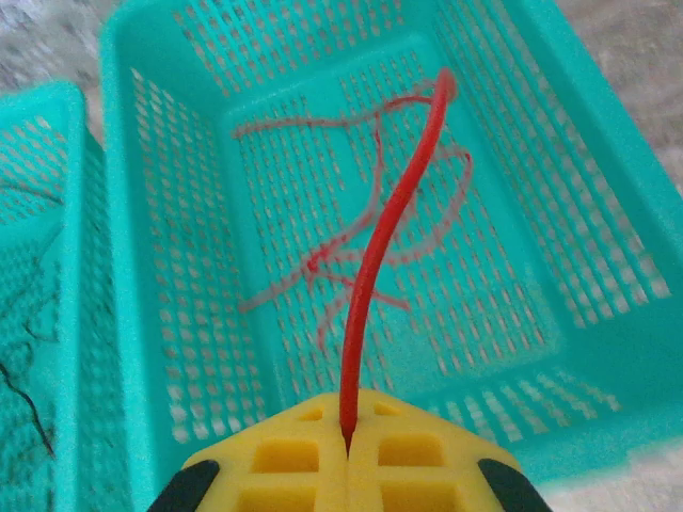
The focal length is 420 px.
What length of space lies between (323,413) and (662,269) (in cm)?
16.7

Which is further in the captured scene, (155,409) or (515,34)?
(515,34)

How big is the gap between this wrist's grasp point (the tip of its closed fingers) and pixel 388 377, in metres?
0.19

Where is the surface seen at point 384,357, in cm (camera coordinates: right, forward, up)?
(2.8, 27.6, -6.7)

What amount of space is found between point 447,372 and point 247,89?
280 millimetres

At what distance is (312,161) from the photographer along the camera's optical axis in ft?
1.10

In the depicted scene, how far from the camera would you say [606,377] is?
0.638 feet

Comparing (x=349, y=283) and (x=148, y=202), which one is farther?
(x=349, y=283)

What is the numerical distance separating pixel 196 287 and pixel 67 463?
11.0cm

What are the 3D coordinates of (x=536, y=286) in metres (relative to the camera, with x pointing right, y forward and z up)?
(0.123, 0.264, -0.019)

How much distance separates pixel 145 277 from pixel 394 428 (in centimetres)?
19.3

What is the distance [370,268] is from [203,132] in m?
0.31

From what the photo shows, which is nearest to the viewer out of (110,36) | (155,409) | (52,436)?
(155,409)

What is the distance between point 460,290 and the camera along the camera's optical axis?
0.910ft

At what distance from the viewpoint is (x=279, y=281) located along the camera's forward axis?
0.31 metres

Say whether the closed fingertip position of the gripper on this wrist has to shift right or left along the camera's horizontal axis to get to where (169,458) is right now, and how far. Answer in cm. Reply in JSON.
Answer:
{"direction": "left", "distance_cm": 8.3}

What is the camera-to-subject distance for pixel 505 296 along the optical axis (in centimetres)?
26.9

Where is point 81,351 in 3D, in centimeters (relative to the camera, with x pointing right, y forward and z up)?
(-13.6, 21.5, -4.9)

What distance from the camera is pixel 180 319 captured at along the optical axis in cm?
23.8

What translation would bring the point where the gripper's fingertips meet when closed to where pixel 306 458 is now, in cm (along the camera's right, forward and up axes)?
(-0.7, -2.1, 0.0)

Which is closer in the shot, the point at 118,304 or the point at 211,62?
the point at 118,304

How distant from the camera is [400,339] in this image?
0.28 meters

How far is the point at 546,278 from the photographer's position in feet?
0.85

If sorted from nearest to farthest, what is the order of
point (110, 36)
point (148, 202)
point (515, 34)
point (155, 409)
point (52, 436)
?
point (155, 409), point (515, 34), point (148, 202), point (110, 36), point (52, 436)

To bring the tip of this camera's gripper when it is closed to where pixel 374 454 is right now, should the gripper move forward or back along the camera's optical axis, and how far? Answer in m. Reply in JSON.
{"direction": "back", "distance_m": 0.027}

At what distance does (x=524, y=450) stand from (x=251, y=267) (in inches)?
8.74

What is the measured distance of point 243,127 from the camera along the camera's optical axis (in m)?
0.36
